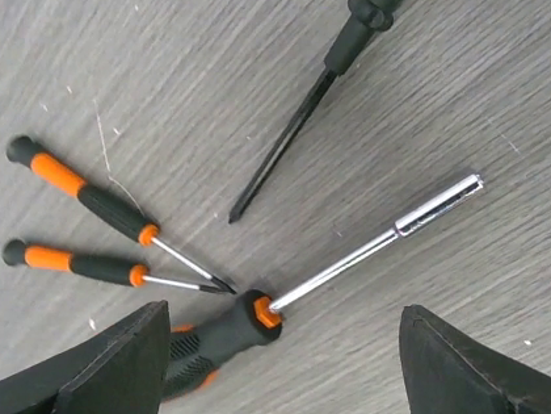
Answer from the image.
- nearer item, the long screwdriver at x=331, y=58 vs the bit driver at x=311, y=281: the long screwdriver
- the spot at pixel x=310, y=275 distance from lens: 221mm
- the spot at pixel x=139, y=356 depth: 118mm
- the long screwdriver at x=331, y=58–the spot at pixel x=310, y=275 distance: 88mm
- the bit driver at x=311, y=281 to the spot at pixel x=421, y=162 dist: 68mm
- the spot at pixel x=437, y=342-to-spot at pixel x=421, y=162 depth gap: 83mm
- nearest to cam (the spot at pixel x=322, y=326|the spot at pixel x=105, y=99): the spot at pixel x=322, y=326
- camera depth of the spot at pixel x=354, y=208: 207mm
